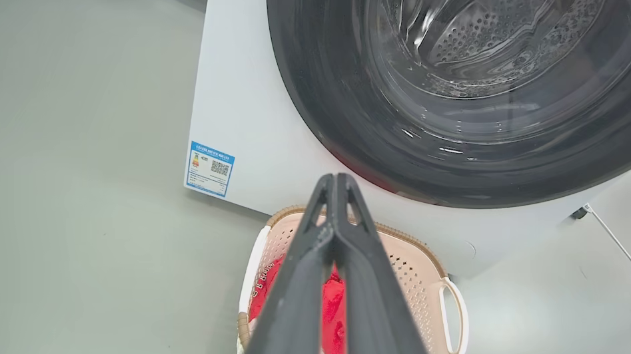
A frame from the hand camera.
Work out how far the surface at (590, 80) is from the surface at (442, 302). 14.1 in
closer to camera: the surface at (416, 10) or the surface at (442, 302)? The surface at (416, 10)
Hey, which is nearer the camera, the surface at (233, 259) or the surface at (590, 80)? The surface at (590, 80)
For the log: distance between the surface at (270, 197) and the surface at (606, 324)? 41.5 in
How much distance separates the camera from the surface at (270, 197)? 22.2 in
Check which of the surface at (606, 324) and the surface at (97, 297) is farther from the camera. The surface at (606, 324)
